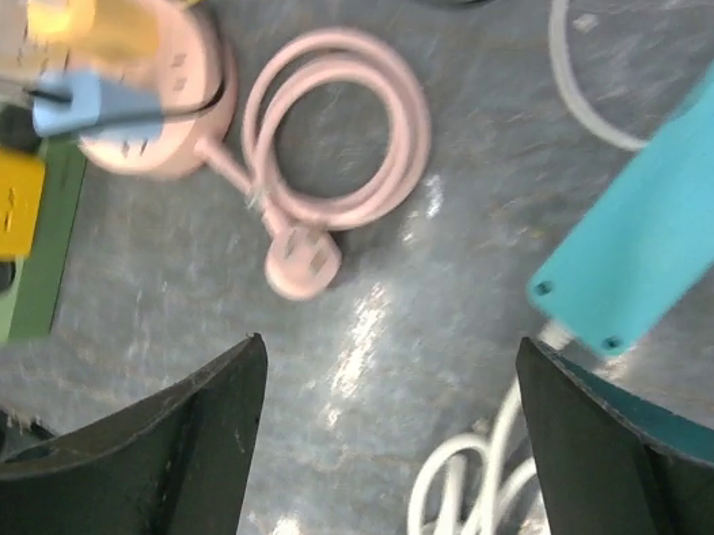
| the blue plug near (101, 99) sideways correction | 139 mm to the left |
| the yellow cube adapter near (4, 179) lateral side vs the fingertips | left |
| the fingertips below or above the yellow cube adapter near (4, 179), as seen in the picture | below |
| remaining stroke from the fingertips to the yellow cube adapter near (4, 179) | 152 mm |
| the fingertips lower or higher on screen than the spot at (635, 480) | higher |
